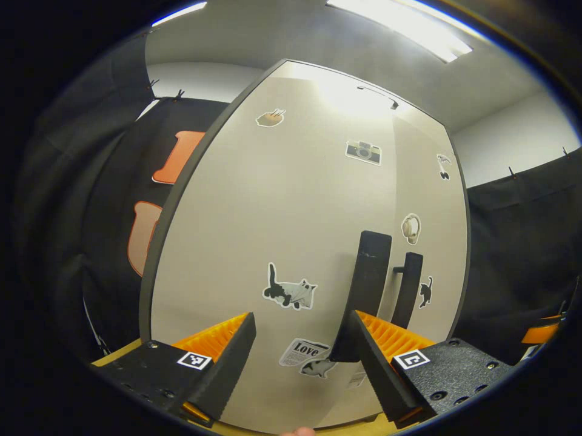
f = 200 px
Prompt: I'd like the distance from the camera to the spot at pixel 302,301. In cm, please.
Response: It's 18 cm away.

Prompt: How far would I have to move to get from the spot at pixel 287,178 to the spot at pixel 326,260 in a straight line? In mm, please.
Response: Best guess: 113 mm.

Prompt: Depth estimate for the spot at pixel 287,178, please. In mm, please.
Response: Roughly 219 mm.

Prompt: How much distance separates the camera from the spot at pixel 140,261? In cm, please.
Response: The depth is 52 cm.

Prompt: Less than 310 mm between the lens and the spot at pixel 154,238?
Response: Yes.

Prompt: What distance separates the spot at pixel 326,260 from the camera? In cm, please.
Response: It's about 20 cm away.

